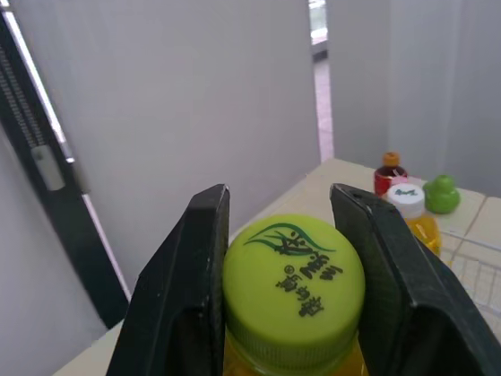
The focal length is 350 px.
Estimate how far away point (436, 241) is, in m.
0.316
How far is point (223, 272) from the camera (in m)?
0.075
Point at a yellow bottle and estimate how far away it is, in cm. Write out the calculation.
Position in the image: (294, 276)
Opposite edges: (224, 295), (363, 295)
Size in pixels = 363 - 224 = 139 px
Real size ~ 2.8 cm
Depth = focal length * real size / size in pixels = 350 * 2.8 / 139 = 7.1 cm
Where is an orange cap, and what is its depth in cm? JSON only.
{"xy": [391, 158], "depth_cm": 63.8}
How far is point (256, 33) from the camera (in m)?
0.863
